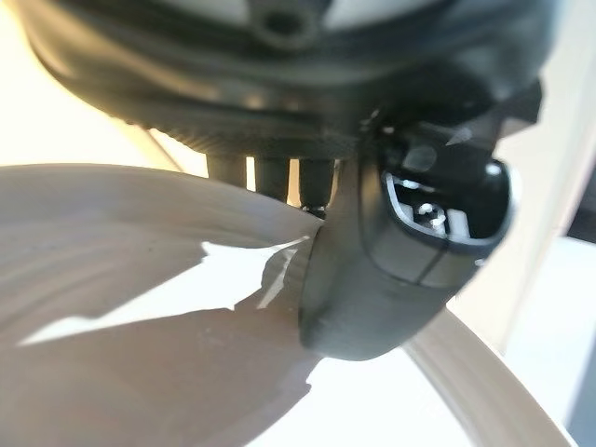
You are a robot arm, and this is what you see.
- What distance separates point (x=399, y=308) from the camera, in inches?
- 2.4 in.
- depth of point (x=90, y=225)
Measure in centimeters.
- 8.9 cm.
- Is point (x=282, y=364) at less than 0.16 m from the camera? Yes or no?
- Yes.
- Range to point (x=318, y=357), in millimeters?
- 95 mm.
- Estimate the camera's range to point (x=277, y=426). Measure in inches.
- 3.4 in.
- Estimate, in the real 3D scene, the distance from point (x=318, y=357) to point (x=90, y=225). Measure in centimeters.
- 8.4 cm.
